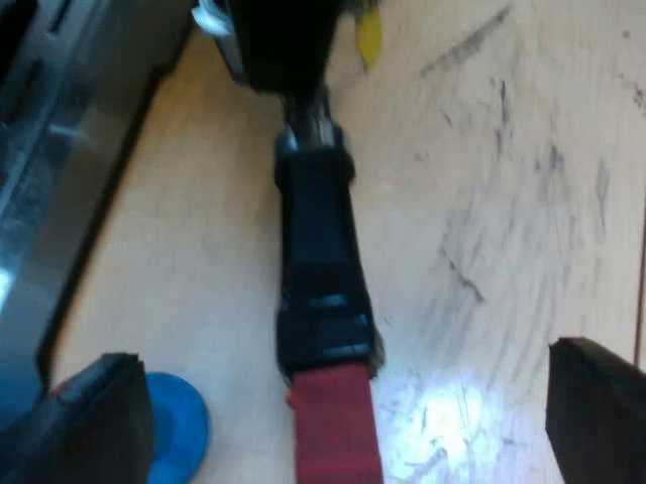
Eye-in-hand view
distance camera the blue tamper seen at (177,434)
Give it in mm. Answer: 241
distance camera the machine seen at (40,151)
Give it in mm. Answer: 256
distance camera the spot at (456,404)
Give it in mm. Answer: 255
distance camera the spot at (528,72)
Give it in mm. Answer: 318
